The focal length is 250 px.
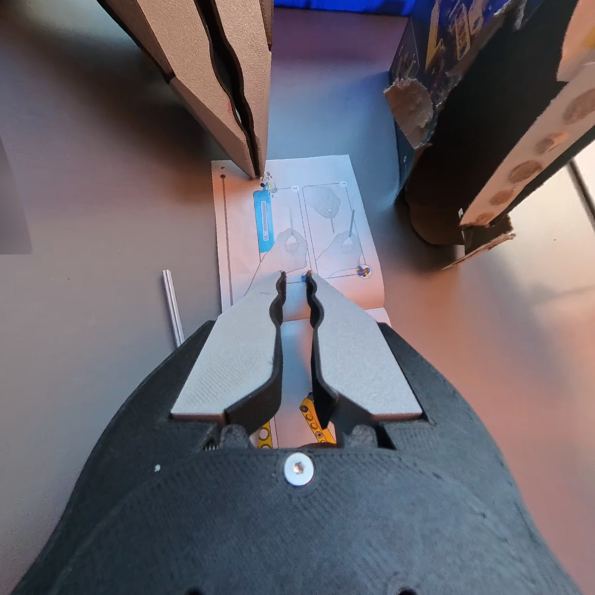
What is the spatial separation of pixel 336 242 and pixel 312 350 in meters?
0.106

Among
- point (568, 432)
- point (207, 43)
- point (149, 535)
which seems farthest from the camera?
point (568, 432)

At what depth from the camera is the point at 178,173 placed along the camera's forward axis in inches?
6.70

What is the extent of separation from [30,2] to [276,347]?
33.0 centimetres

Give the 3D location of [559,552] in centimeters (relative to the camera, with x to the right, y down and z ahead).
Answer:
(14.4, 14.1, 13.8)

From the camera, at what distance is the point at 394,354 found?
0.269 feet

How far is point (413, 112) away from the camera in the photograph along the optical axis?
0.140 m

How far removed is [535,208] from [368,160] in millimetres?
144

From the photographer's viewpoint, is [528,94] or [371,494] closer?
[371,494]

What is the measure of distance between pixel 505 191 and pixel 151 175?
7.96 inches

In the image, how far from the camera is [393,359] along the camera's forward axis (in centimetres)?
8.0

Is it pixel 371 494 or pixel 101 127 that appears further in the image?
pixel 101 127

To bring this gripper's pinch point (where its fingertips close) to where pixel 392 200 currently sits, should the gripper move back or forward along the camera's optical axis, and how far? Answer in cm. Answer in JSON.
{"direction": "forward", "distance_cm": 3.5}

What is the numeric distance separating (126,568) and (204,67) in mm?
185

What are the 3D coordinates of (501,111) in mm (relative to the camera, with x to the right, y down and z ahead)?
(92, -84, 113)

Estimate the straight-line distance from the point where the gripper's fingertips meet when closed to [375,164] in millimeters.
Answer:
117

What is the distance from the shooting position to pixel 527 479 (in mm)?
146

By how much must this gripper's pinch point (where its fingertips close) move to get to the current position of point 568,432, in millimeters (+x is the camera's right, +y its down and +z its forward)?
(171, 99, 4)

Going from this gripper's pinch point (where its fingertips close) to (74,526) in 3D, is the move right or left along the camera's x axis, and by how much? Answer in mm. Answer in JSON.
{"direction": "left", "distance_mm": 40}

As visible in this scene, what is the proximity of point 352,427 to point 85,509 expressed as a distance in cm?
5.9

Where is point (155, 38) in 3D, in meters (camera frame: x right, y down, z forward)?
(-0.066, -0.120, 0.116)

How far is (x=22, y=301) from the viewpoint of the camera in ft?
0.448

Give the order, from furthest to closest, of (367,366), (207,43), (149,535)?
(207,43), (367,366), (149,535)

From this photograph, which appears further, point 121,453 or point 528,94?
point 528,94

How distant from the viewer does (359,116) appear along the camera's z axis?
0.674ft

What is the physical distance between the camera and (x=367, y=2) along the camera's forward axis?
0.757ft

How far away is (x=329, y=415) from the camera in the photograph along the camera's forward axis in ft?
0.241
